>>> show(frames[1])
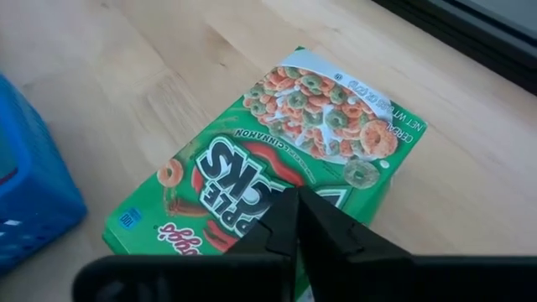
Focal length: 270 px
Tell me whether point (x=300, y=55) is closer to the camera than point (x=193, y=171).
no
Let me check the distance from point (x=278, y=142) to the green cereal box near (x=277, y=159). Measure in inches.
0.4
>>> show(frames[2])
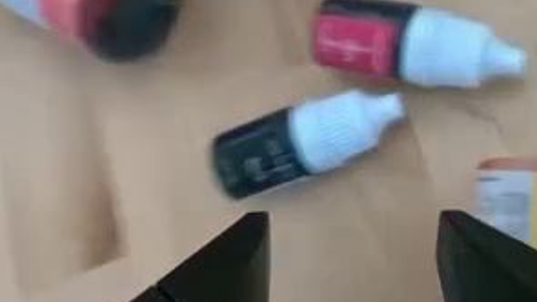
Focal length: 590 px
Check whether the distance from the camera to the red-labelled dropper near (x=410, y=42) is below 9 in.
yes
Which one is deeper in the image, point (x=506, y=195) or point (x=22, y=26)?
point (x=22, y=26)
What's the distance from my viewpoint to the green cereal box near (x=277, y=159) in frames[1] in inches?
4.9
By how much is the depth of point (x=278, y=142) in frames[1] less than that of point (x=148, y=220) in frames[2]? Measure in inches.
1.8
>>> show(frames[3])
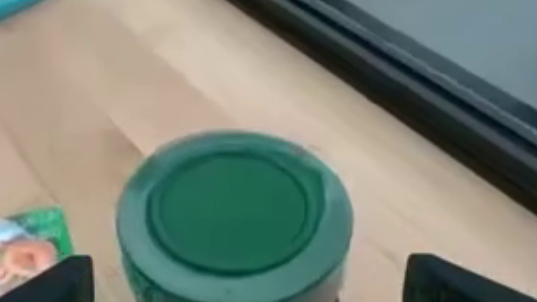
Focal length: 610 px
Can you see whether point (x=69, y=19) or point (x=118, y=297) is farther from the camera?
point (x=69, y=19)
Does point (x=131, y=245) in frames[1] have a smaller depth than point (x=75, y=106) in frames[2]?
yes
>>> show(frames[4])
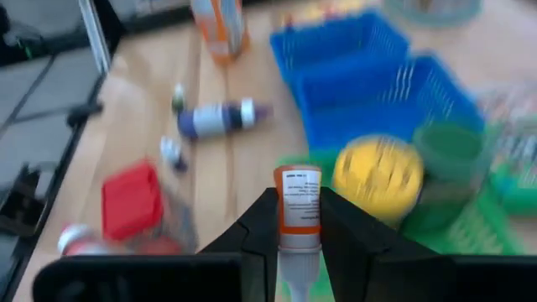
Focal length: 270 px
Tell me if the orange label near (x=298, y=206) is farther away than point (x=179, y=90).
no
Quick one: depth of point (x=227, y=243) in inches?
2.4
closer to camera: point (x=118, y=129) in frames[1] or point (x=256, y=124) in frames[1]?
point (x=256, y=124) in frames[1]
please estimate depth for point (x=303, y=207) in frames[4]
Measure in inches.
3.8
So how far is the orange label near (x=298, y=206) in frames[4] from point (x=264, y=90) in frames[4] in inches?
12.6
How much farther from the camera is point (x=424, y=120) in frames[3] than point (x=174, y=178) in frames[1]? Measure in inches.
6.6
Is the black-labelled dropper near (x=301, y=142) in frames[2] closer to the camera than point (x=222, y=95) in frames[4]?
yes
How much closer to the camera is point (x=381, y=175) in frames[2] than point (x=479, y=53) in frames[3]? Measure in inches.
67.5
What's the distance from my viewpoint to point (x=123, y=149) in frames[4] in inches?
14.5
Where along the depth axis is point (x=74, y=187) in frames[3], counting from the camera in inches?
10.2
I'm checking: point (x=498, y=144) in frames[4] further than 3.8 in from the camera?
yes
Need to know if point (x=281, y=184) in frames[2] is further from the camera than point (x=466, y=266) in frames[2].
yes
